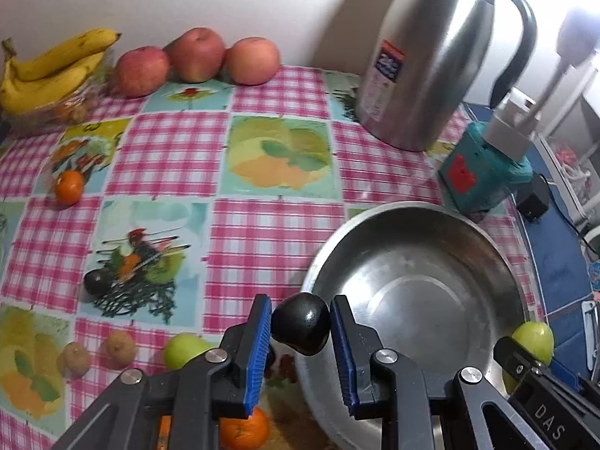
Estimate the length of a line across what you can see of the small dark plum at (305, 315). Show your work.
True span ≈ 2.5 cm
Edge pixels: (290, 347), (316, 295)
Apparent span = √((316 − 290)² + (347 − 295)²) = 58 px
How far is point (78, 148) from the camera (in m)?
0.26
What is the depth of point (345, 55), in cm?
37.8
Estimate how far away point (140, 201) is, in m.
0.25
